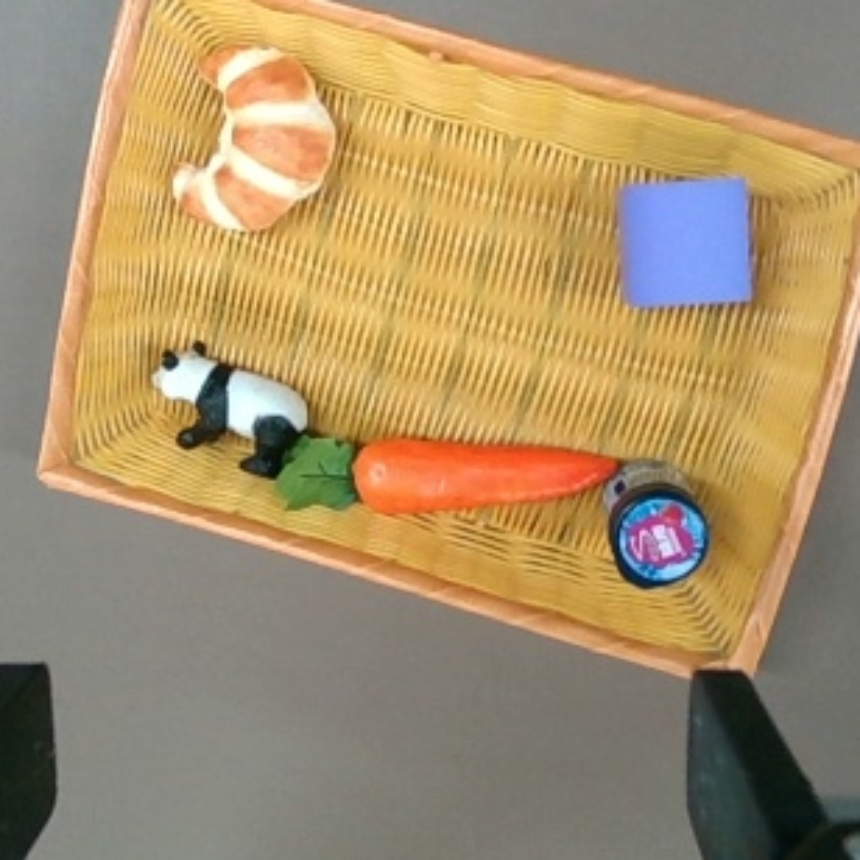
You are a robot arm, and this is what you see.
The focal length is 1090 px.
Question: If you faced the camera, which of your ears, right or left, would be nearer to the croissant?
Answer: Right

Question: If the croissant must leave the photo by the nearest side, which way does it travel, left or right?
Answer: Left

